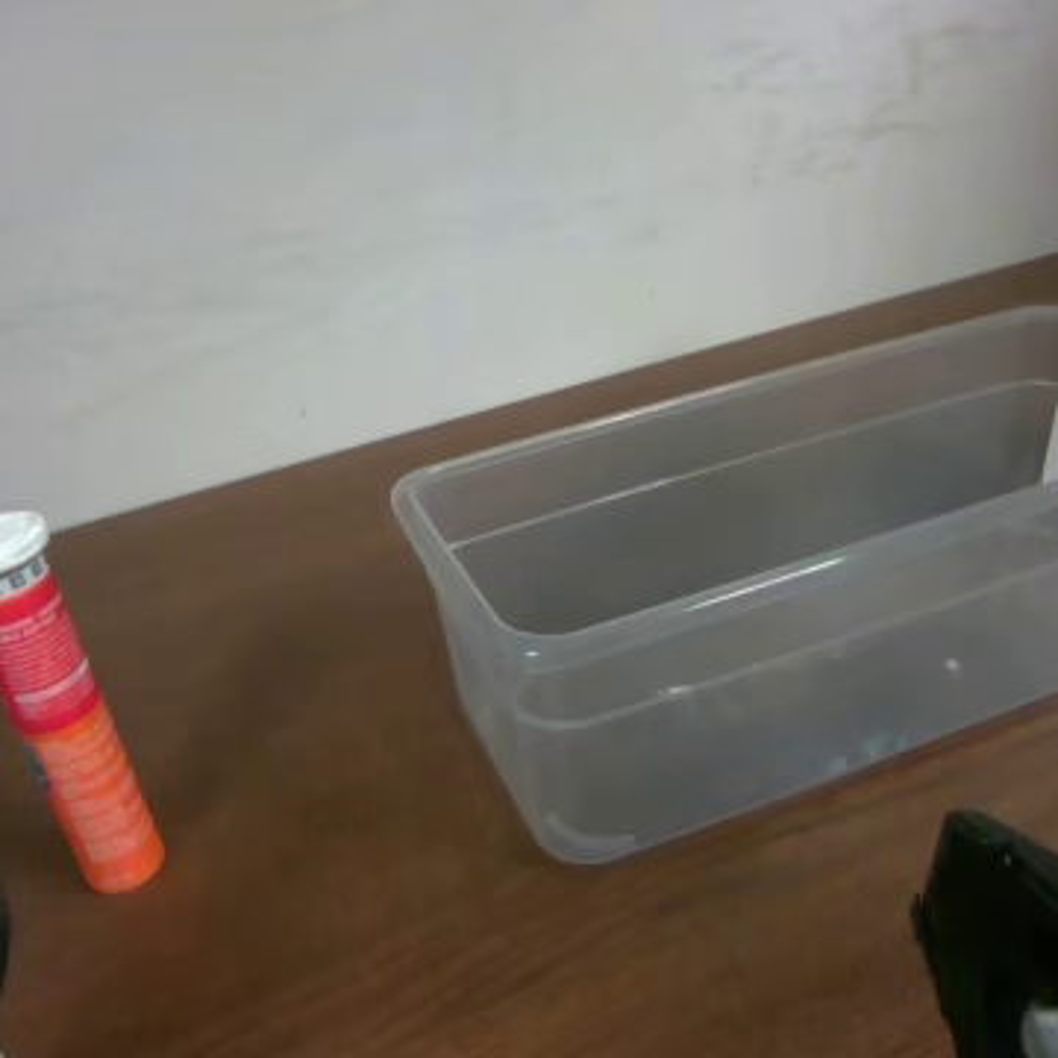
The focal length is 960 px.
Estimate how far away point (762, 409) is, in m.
0.397
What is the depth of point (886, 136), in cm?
73.5
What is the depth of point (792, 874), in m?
0.301
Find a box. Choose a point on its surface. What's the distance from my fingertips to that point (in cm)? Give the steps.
Where the fingertips would meet: pixel (463, 869), depth ≈ 9.5 cm
Box: pixel (774, 574), depth ≈ 28.0 cm
Ahead = object depth - fingertip depth = 28.0 - 9.5 = 18.5 cm
Right of the fingertips ≈ 8.9 cm
Down from the fingertips ≈ -2.1 cm
Straight-line distance = sqrt(ahead^2 + right^2 + down^2) = sqrt(18.5^2 + 8.9^2 + (-2.1)^2) = 20.6 cm
